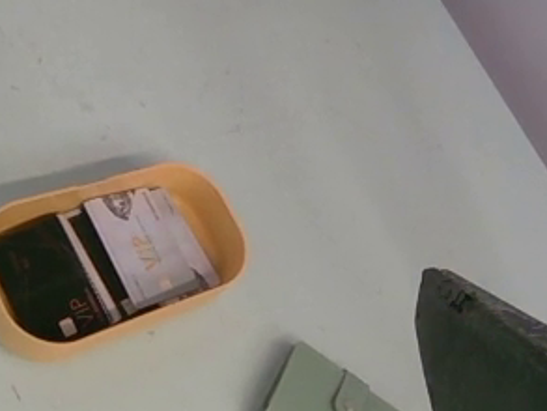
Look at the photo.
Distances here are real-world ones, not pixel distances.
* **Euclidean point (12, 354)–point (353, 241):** 31.3 centimeters.
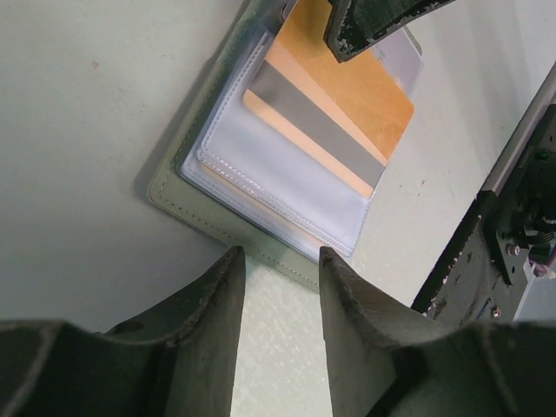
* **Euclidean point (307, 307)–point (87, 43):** 13.8 centimeters.
